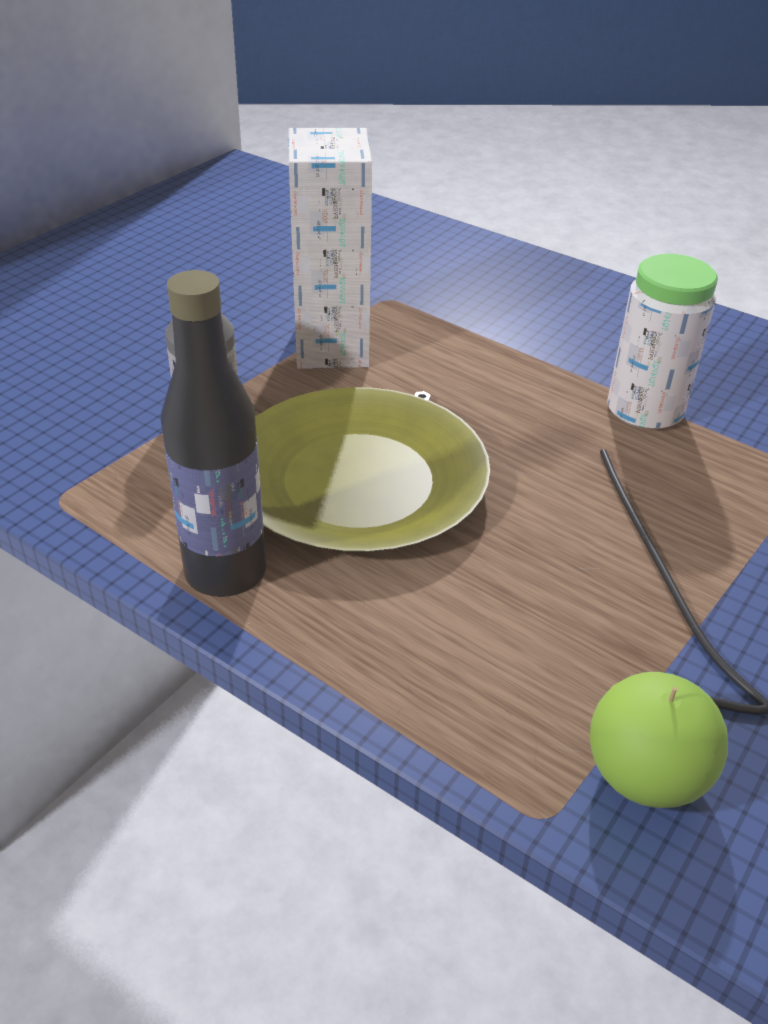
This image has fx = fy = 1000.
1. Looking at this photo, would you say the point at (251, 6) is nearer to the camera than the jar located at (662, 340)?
no
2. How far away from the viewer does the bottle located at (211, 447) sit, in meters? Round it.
about 0.62 m
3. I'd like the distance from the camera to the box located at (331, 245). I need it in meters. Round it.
about 0.85 m
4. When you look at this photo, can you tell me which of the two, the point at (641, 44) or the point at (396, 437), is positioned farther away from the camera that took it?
the point at (641, 44)
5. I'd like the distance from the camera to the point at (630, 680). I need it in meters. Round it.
about 0.58 m
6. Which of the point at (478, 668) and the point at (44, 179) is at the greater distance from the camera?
the point at (44, 179)
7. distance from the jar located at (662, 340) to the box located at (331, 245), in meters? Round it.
about 0.29 m
